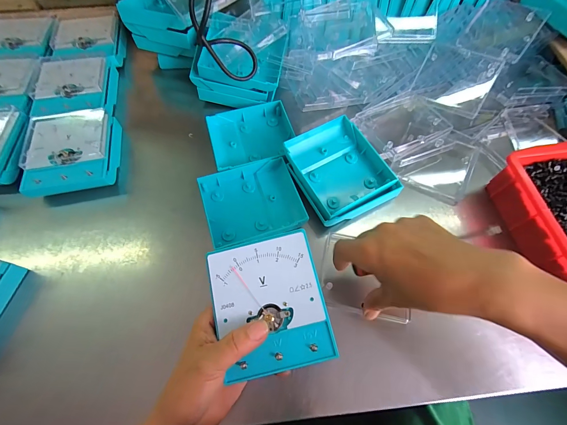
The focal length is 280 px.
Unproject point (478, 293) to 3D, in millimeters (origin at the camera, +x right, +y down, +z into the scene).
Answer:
(129, 54, 186)

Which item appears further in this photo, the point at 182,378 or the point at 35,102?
the point at 35,102

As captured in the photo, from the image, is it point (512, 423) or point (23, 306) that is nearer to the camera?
point (23, 306)

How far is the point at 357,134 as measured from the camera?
14.78 inches

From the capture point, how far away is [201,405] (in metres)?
0.223

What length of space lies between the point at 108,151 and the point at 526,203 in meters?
0.514

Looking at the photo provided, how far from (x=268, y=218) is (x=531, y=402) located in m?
1.113

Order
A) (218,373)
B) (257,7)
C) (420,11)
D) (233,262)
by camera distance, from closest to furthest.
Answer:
(218,373)
(233,262)
(257,7)
(420,11)

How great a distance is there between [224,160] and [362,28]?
29.7 centimetres

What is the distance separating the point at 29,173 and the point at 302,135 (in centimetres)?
34.0

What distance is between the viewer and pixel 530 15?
1.297 ft

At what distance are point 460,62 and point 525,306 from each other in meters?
0.403

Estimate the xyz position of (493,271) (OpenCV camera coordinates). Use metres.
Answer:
(0.139, 0.039, 0.186)

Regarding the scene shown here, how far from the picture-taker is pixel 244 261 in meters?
0.260

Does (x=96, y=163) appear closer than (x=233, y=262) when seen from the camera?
No

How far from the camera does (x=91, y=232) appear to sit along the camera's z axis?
345mm

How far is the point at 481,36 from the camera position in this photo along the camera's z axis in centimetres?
44.8

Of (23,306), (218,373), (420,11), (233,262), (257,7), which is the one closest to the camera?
(218,373)

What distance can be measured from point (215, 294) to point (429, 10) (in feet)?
1.713

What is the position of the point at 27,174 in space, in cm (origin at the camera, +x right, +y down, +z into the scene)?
(-31.5, -4.7, 34.6)

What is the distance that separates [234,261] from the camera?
26.0 centimetres

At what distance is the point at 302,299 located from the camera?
9.67 inches

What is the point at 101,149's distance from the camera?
1.174 ft
